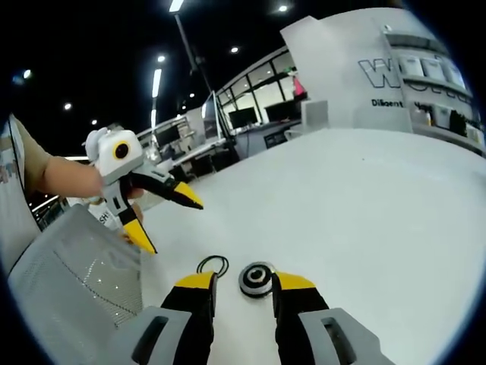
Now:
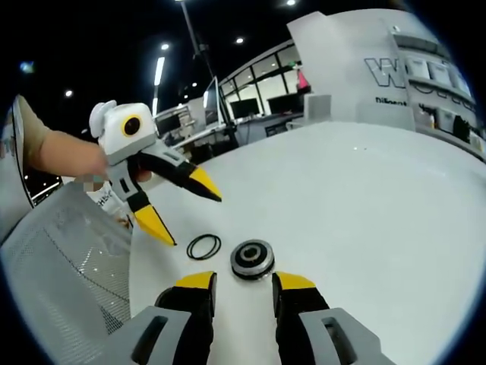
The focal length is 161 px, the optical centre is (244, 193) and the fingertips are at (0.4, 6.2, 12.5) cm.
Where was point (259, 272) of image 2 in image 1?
[264, 292]
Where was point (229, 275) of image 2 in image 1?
[238, 294]
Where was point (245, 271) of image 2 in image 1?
[253, 291]
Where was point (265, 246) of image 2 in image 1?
[269, 268]
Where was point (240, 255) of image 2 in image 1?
[247, 277]
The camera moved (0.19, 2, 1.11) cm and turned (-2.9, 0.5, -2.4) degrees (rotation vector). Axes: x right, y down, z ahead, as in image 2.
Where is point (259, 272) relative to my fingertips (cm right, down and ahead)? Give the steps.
Match in image 1: (264, 292)
Lens distortion: too large to triangulate
Depth by eye ≈ 13.0 cm
Right of the camera ≈ 1.3 cm
Down from the camera ≈ 7.0 cm
From the fingertips = (right, down, depth) - fingertips = (1.3, 7.0, 13.0) - (0.4, 6.2, 12.5) = (0.9, 0.8, 0.5) cm
Would closing now pinch that exact spot? yes
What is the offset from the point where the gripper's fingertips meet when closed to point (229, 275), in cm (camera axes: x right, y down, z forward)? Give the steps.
Match in image 1: (238, 294)
Lens distortion: too large to triangulate
Depth by eye ≈ 14.9 cm
Right of the camera ≈ -1.5 cm
Down from the camera ≈ 8.4 cm
From the fingertips = (right, down, depth) - fingertips = (-1.5, 8.4, 14.9) - (0.4, 6.2, 12.5) = (-1.9, 2.2, 2.4) cm
Would closing now pinch that exact spot? no
